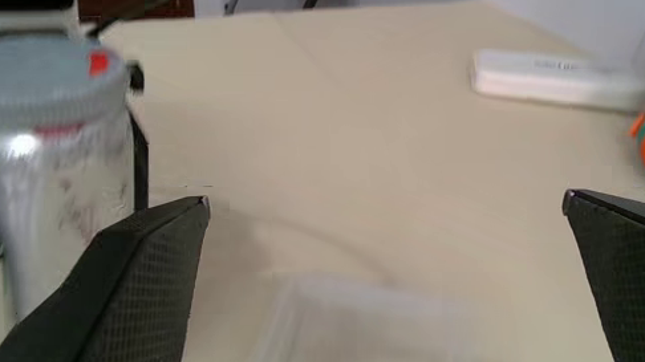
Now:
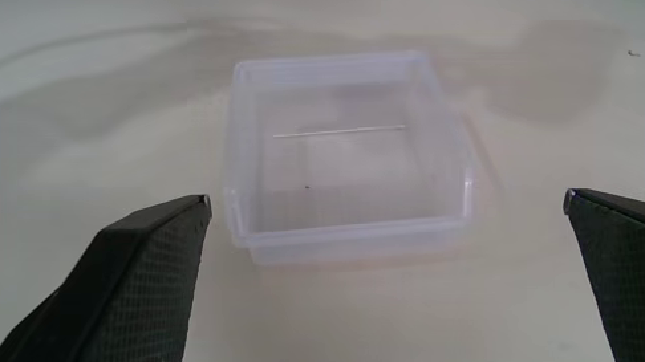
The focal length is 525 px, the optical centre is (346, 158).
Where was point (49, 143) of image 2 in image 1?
hidden
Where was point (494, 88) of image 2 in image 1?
[545, 342]
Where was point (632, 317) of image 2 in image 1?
on the gripper
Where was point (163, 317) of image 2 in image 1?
on the gripper
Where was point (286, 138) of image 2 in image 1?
[318, 345]
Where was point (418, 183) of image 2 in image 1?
out of view
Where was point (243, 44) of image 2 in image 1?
[316, 220]
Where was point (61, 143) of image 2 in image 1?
hidden
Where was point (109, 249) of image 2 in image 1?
on the gripper
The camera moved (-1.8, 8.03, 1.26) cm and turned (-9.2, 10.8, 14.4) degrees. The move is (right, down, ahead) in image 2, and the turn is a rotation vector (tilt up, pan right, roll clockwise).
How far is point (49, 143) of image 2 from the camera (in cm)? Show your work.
In image 1: hidden, so can't triangulate
Estimated depth ≈ 29.6 cm
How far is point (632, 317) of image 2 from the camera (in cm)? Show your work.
In image 1: it moves with the camera, so can't triangulate
Estimated depth ≈ 8.0 cm
